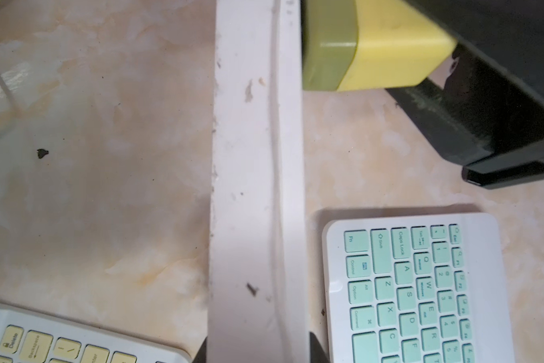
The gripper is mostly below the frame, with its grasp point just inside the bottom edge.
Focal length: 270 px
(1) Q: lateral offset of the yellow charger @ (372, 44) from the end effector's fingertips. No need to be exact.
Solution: right: 3 cm
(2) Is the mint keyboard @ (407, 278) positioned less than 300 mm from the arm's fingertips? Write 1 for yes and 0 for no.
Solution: 1
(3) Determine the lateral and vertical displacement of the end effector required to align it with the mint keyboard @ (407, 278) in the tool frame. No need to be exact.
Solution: right: 11 cm / down: 5 cm
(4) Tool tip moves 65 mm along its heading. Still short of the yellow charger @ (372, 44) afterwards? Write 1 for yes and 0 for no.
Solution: 0
